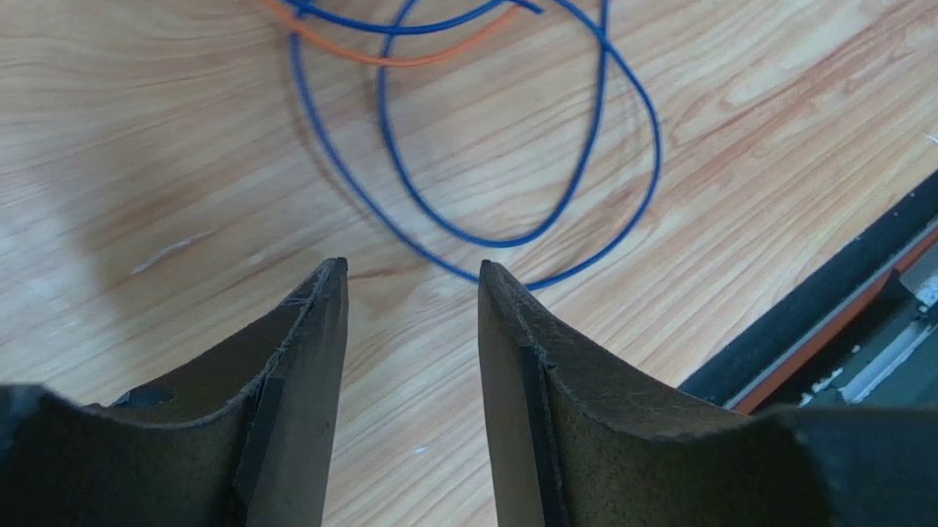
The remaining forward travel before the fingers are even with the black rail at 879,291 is 5.5 cm.
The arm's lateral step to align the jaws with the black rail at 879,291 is 18.6 cm right.
